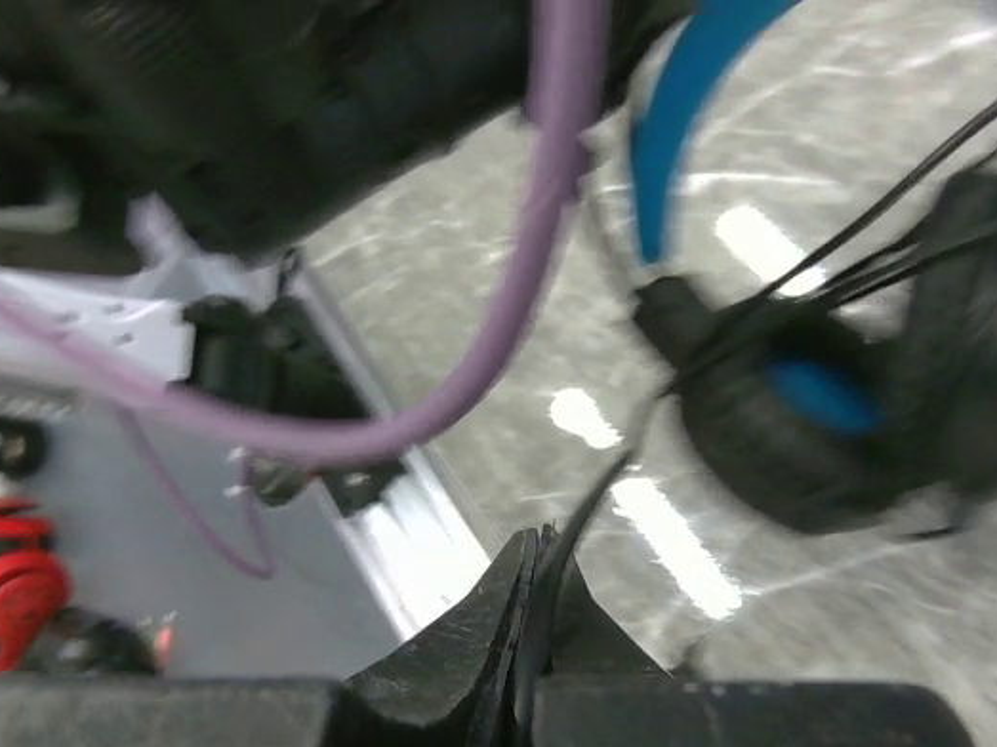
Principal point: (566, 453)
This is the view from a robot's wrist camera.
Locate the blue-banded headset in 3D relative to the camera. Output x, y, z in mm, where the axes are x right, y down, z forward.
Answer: 92, -11, 268
